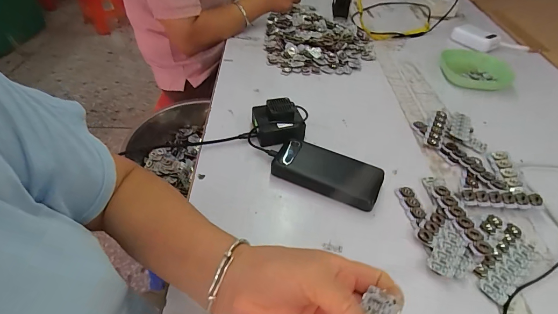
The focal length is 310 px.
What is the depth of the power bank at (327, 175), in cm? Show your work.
Edge pixels: (277, 153), (379, 192)
True span: about 16.3 cm
Span in the image = sqrt((379 - 277)^2 + (192 - 153)^2) = 109 px
Distance = focal length * true span / span in the image = 310 * 16.3 / 109 = 46.4 cm
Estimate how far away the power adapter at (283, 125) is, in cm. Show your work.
Edge pixels: (251, 115), (308, 115)
True span: about 9.4 cm
Span in the image = 308 - 251 = 57 px
Distance = focal length * true span / span in the image = 310 * 9.4 / 57 = 51.1 cm
